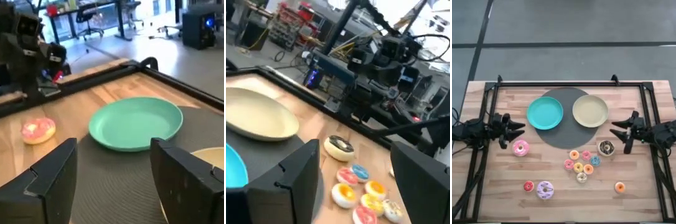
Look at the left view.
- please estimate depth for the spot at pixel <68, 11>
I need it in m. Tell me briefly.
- The spot at pixel <68, 11> is at a depth of 4.007m.
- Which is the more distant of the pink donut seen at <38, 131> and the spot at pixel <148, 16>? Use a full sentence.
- Out of the pink donut seen at <38, 131> and the spot at pixel <148, 16>, the one further from the camera is the spot at pixel <148, 16>.
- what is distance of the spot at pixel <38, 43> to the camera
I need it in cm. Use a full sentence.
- Looking through the camera, the spot at pixel <38, 43> is about 50.7cm away.
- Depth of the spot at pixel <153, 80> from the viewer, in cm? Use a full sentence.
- Seen from the camera, the spot at pixel <153, 80> lies at a depth of 73.0cm.
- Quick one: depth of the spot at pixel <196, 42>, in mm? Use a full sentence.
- From the lens, the spot at pixel <196, 42> is about 3497mm away.
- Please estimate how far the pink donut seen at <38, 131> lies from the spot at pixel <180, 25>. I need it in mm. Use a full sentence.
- The straight-line distance between the pink donut seen at <38, 131> and the spot at pixel <180, 25> is 4086mm.
